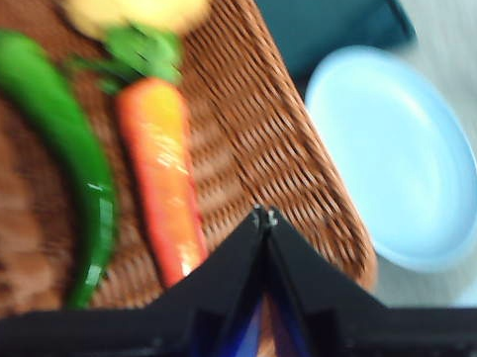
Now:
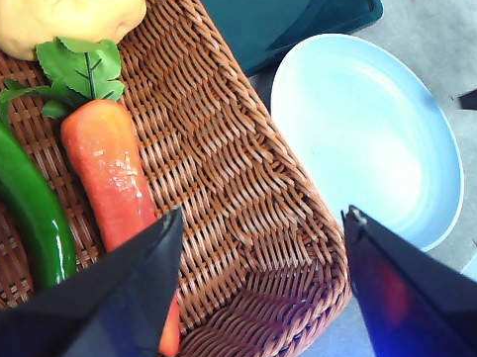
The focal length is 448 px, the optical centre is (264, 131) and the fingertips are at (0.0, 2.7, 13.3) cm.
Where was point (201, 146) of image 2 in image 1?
[238, 138]
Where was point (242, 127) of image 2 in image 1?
[281, 122]
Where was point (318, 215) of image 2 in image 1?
[346, 213]
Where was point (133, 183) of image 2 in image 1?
[178, 160]
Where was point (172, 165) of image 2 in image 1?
[209, 152]
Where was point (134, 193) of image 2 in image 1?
[178, 169]
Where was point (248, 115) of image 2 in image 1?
[288, 111]
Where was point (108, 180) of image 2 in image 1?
[154, 153]
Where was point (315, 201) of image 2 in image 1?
[344, 199]
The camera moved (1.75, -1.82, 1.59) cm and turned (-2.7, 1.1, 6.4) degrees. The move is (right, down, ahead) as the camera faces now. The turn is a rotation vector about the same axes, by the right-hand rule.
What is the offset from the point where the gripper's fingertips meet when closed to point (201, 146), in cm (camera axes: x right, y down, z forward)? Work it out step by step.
Same point in image 1: (238, 138)
Lens distortion: small
Corrected for the turn = (238, 138) rotated by (2.7, -1.1, -6.4) degrees = (229, 120)
Disparity in x = 229 - 201 = 28 px
Pixels from centre = 229 - 264 = -35 px
Depth = (focal length * move right - pixels from centre * move ahead) / disparity = (448 * 1.75 - (-35) * 1.59) / 28 = (784 - (-55.65)) / 28 = 839.65 / 28 = 30.0 cm
Right of the camera = (x - centre x) * depth / focal length = (201 - 264) * 30.0 / 448 = -4.2 cm
Down from the camera = (y - centre y) * depth / focal length = (146 - 131) * 30.0 / 448 = 1.0 cm
Offset = (right, down, depth) - fingertips = (-4.2, 1.0, 30.0) - (0.0, 2.7, 13.3) = (-4.2, -1.7, 16.7) cm
Would closing now pinch that exact spot? no
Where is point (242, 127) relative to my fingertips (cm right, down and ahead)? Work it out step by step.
Same point in image 1: (281, 122)
Lens distortion: small
Corrected for the turn = (281, 122) rotated by (2.7, -1.1, -6.4) degrees = (270, 100)
Disparity in x = 270 - 242 = 28 px
Pixels from centre = 270 - 264 = 6 px
Depth = (focal length * move right - pixels from centre * move ahead) / disparity = (448 * 1.75 - 6 * 1.59) / 28 = (784 - 9.54) / 28 = 774.46 / 28 = 27.7 cm
Right of the camera = (x - centre x) * depth / focal length = (242 - 264) * 27.7 / 448 = -1.4 cm
Down from the camera = (y - centre y) * depth / focal length = (127 - 131) * 27.7 / 448 = -0.2 cm
Offset = (right, down, depth) - fingertips = (-1.4, -0.2, 27.7) - (0.0, 2.7, 13.3) = (-1.4, -2.9, 14.4) cm
Would closing now pinch that exact spot? no
